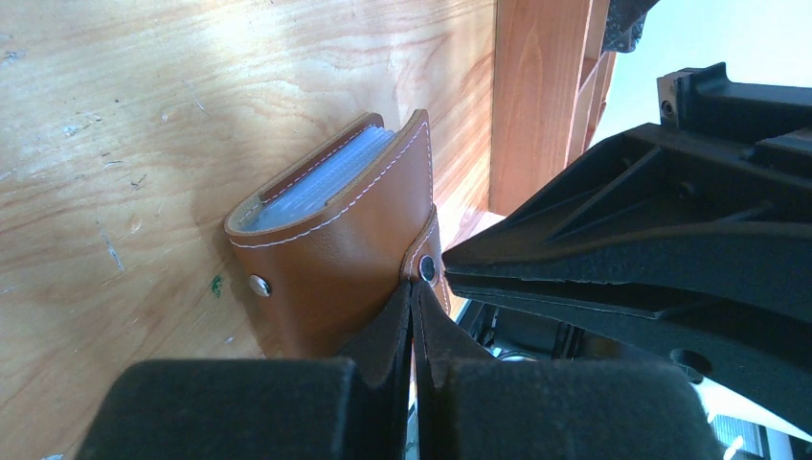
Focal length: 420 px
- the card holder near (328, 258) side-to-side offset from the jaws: 2.0 cm left.
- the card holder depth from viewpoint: 10.3 cm.
